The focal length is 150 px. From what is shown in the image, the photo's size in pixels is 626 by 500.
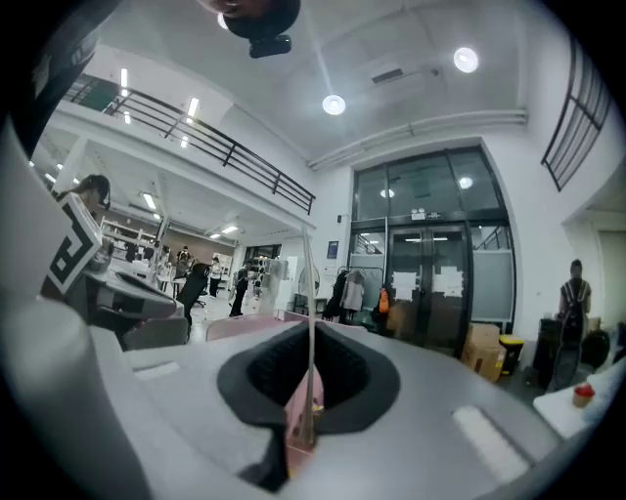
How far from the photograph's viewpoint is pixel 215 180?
2.28 m

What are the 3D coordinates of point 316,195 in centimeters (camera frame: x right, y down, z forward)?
(5.2, -167.5, 442.8)

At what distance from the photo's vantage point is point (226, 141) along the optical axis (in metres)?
2.41

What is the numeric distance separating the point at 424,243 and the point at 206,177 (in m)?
4.33

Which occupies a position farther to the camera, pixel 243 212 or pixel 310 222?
pixel 310 222

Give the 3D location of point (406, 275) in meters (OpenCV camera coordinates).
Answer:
(1.815, 0.530, 2.609)

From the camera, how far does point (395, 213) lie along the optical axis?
10.115ft

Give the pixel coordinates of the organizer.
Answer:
[245,325]

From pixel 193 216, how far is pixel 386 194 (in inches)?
220.90

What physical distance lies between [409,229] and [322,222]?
2.20 meters

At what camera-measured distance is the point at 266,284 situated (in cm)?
420.8

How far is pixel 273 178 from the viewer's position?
337.5 cm

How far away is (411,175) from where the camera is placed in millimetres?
2998

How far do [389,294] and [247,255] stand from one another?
5.27 metres

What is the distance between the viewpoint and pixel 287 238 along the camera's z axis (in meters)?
4.86

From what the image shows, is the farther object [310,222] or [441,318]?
[310,222]

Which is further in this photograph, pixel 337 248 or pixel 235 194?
pixel 337 248

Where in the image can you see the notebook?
[311,313]

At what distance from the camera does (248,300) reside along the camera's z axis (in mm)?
4752
